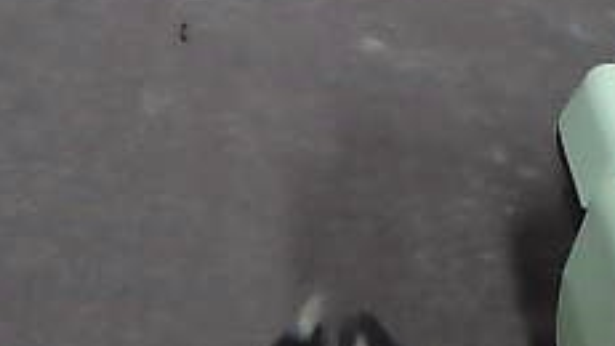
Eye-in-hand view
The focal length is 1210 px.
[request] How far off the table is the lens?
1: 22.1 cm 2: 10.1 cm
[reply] 1
